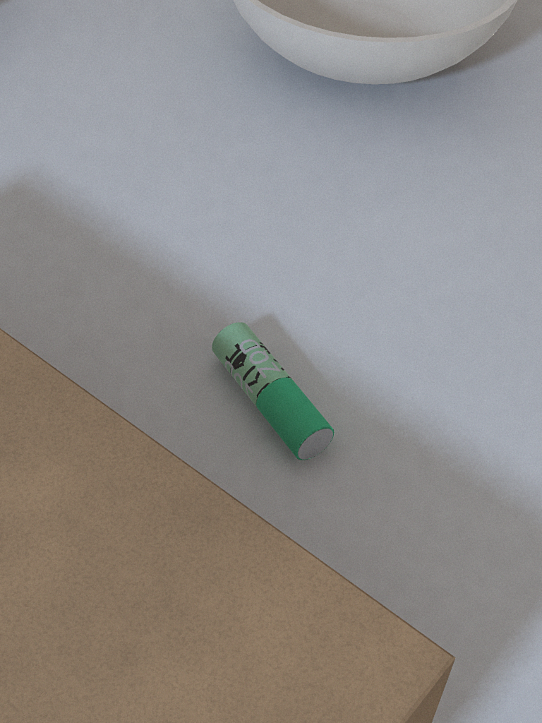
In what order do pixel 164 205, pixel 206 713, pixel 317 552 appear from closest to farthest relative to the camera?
pixel 206 713
pixel 317 552
pixel 164 205

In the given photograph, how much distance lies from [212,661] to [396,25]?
0.340 meters

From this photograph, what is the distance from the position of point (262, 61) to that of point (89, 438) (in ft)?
0.843

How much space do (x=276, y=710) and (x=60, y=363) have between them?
170 millimetres

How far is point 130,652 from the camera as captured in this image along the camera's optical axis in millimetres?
242

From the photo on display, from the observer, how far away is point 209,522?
0.263m

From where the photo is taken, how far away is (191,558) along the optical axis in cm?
25.7

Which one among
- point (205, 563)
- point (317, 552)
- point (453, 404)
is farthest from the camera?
point (453, 404)

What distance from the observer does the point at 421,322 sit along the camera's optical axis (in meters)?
0.391

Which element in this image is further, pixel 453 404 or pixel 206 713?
pixel 453 404

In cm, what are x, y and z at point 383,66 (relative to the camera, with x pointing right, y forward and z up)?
(4.3, 43.6, 11.3)

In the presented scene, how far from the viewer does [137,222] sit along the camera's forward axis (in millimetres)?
417

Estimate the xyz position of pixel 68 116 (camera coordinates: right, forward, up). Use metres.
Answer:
(-0.081, 0.455, 0.098)

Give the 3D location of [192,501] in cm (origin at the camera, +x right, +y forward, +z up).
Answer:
(-1.8, 26.7, -3.3)

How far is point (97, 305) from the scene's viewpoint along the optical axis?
390 millimetres

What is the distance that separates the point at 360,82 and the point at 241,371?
0.518 feet

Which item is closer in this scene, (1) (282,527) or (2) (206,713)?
(2) (206,713)

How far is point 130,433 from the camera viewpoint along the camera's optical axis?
27.9 centimetres

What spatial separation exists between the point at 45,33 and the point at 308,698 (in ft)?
1.139

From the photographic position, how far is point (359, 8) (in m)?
0.506

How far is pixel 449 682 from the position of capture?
0.306m

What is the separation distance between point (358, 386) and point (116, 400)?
0.078 metres

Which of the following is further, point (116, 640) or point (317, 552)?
point (317, 552)
